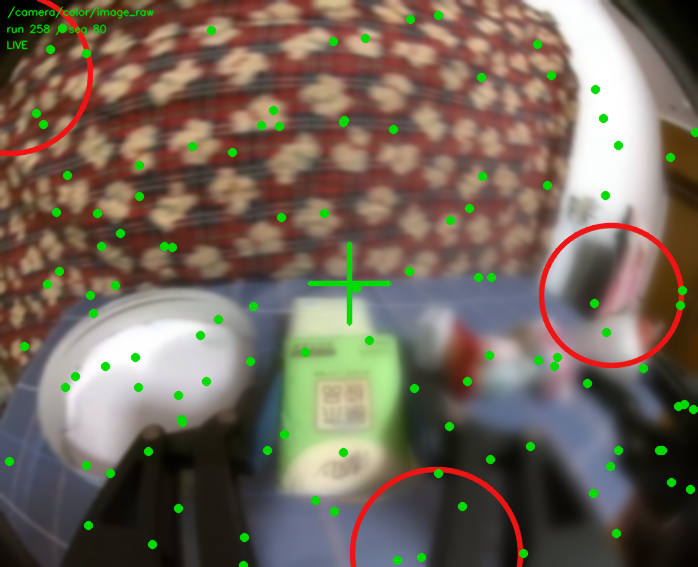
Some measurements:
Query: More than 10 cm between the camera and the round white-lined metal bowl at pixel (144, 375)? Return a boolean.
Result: True
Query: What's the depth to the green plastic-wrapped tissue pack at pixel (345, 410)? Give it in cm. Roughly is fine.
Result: Approx. 9 cm.
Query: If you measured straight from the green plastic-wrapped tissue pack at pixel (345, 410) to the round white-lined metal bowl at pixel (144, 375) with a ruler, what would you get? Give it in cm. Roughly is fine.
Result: Approx. 28 cm.
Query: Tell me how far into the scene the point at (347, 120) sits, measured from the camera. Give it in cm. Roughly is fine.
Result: Approx. 35 cm.
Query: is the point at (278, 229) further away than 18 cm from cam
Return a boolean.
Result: True
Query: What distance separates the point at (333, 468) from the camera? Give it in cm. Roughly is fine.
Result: Approx. 8 cm.
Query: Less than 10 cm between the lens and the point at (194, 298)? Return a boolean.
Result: False
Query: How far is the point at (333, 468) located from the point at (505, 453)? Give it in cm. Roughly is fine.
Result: Approx. 6 cm.
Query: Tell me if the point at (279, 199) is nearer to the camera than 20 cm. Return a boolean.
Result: False
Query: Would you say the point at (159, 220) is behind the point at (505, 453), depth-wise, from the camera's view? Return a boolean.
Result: True
